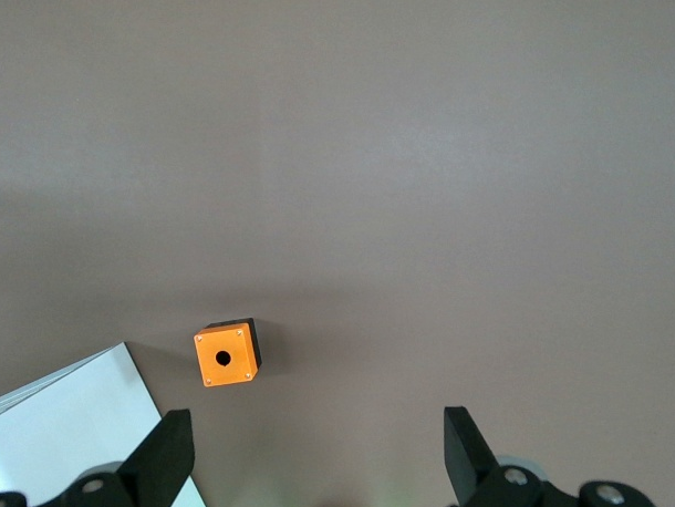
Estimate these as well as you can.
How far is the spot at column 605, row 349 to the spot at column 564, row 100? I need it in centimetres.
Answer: 37.8 centimetres.
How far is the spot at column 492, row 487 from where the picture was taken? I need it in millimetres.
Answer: 99 millimetres.
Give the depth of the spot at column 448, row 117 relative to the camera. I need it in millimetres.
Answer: 617 millimetres.
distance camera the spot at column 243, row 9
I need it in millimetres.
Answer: 617 millimetres.
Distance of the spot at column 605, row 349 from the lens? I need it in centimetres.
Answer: 64.1 centimetres.
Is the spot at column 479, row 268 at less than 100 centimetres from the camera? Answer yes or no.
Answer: Yes.
